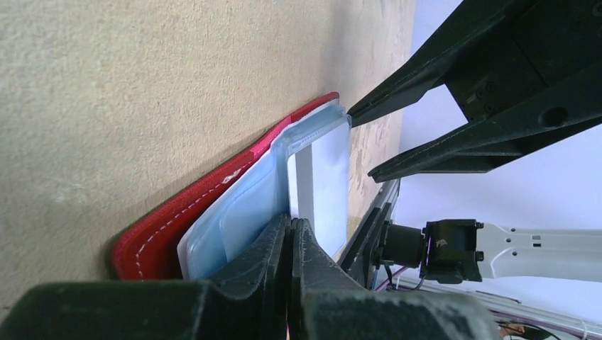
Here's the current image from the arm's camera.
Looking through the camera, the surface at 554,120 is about 4.9 in away.
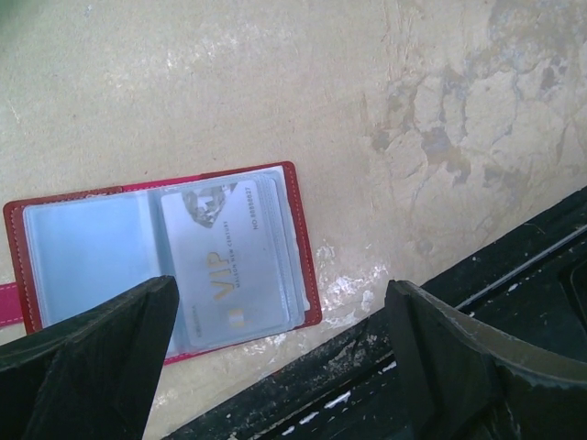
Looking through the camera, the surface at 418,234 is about 11.0 in away.
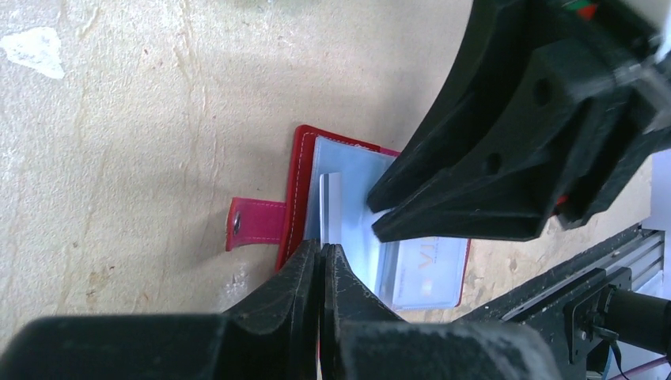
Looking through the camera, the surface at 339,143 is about 7.5 in away.
